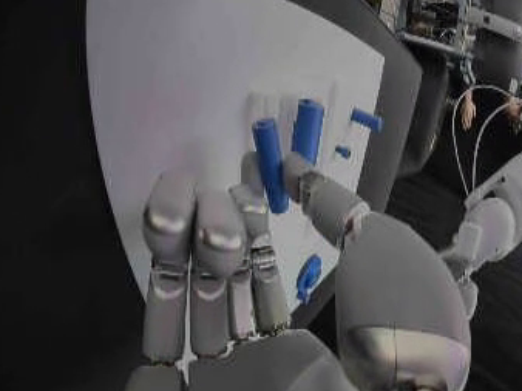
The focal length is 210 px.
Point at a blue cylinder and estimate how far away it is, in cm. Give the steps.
Position in the image: (306, 129)
Endpoints: (293, 129), (320, 133)
Span in pixels = √((320 - 293)² + (133 - 129)²) = 27 px
True span ≈ 2.4 cm
Distance = focal length · true span / span in pixels = 210 · 2.4 / 27 = 18.7 cm
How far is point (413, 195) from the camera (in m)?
2.143
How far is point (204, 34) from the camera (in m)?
0.103
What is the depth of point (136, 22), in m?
0.072
